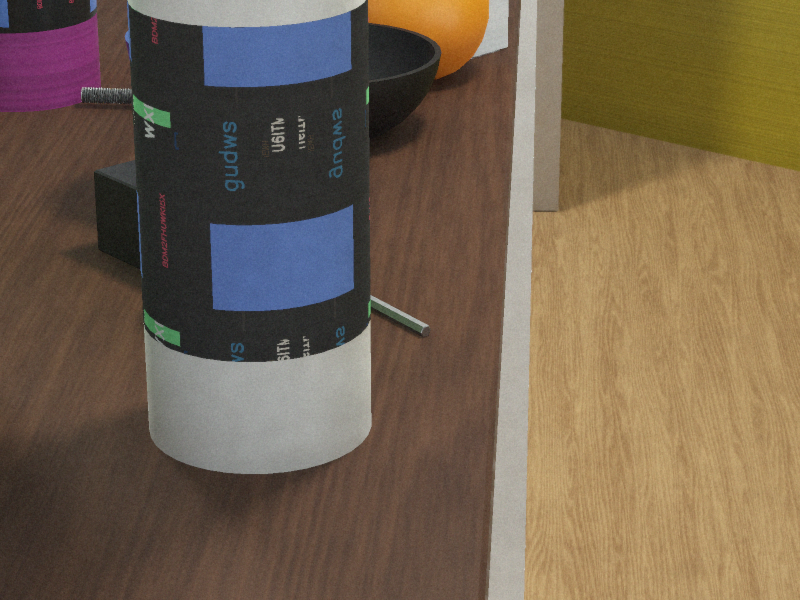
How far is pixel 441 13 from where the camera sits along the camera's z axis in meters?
1.08

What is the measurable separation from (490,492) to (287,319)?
0.09 metres

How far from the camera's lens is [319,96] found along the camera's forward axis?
672mm

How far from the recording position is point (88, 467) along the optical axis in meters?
0.72

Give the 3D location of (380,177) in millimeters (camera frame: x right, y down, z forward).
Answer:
(-9, -55, 985)

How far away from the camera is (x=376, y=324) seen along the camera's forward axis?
0.83 metres

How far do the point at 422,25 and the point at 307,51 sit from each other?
0.42 m

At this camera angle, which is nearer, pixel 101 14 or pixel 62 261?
pixel 62 261

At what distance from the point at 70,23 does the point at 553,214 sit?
8.390ft

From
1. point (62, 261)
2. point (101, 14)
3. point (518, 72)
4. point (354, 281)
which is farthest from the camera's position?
point (518, 72)

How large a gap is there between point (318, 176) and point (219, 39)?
0.06 meters

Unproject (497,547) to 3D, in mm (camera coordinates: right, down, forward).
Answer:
(70, 177, 1560)

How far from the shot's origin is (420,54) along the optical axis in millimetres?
1055

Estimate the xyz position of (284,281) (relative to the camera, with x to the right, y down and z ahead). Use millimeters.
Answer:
(-36, -6, 689)

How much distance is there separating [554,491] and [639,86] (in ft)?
4.70

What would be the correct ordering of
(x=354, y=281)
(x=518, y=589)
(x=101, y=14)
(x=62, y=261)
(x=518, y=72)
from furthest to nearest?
(x=518, y=589)
(x=518, y=72)
(x=101, y=14)
(x=62, y=261)
(x=354, y=281)

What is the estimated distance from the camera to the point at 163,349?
0.71 m

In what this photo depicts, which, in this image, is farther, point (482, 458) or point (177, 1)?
point (482, 458)

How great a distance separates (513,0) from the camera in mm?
1276

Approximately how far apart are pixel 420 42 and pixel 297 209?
0.39 metres

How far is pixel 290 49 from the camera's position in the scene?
661 millimetres

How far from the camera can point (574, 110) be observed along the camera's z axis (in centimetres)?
405.4

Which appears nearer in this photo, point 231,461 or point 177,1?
point 177,1
